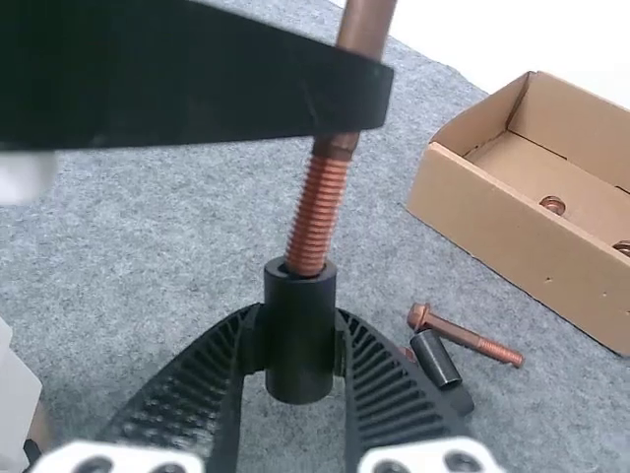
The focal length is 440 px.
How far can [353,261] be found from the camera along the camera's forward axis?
0.323 metres

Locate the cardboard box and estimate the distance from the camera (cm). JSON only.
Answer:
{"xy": [512, 237], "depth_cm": 30.8}

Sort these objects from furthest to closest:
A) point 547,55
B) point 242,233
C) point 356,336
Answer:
point 547,55
point 242,233
point 356,336

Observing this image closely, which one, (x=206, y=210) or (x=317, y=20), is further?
(x=317, y=20)

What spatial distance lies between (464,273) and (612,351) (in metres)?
0.109

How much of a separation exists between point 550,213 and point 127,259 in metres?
0.278

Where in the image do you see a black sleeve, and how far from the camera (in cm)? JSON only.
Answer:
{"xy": [298, 331], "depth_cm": 11.6}

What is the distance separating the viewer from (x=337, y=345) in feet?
0.399

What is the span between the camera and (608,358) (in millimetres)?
298

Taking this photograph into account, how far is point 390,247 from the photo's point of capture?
33.7 cm

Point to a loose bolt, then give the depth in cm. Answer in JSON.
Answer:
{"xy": [464, 337], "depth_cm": 28.3}

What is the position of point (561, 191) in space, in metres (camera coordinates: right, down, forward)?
(0.216, -0.041, 0.406)

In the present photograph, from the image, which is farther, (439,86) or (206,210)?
(439,86)

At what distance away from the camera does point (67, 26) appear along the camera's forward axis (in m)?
0.048

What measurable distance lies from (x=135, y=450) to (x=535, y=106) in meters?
0.460

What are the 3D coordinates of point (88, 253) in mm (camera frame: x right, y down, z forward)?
(-158, 11, 298)

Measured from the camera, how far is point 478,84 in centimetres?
53.4

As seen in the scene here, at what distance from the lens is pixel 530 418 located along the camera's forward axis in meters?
0.264

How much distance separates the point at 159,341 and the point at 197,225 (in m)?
0.094

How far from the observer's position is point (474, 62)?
0.530 metres
